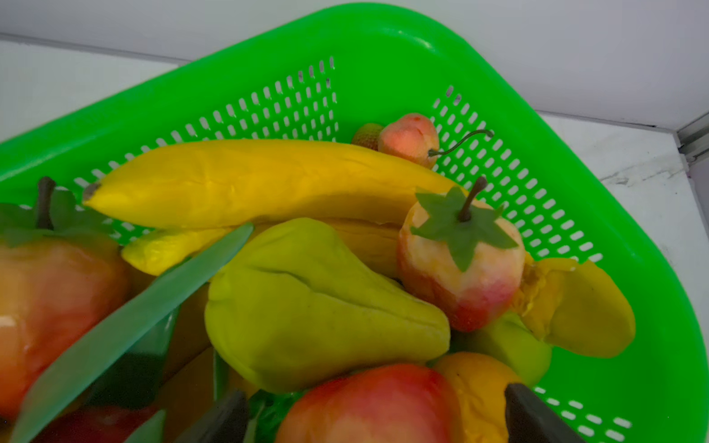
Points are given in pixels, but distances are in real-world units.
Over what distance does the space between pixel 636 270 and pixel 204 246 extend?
8.32 inches

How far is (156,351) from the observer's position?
0.132 m

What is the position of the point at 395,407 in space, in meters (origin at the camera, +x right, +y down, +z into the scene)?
(0.011, 0.047, 0.081)

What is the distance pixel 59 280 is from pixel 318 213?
0.099m

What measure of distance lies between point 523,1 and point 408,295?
0.240 meters

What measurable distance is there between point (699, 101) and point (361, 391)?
0.448m

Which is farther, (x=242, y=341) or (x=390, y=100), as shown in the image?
(x=390, y=100)

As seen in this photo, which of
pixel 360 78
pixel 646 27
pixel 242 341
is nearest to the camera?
pixel 242 341

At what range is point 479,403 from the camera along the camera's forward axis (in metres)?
0.123

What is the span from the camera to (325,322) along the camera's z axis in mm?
105

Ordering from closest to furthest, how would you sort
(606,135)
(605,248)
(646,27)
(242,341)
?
(242,341)
(605,248)
(646,27)
(606,135)

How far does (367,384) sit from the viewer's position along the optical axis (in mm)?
89

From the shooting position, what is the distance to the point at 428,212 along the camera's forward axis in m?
0.133

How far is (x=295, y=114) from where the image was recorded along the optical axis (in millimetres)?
197

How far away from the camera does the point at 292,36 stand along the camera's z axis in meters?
0.166

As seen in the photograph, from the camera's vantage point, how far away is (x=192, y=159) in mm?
123

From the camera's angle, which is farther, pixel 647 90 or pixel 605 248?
pixel 647 90

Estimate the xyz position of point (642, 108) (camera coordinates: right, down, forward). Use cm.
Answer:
(31.2, -11.5, 31.0)

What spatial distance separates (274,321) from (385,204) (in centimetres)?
8.7

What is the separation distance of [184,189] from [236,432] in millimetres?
81

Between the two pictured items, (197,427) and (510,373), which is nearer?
(197,427)

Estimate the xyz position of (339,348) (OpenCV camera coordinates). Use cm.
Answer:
(-0.5, 4.2, 10.5)

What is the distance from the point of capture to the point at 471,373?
133mm
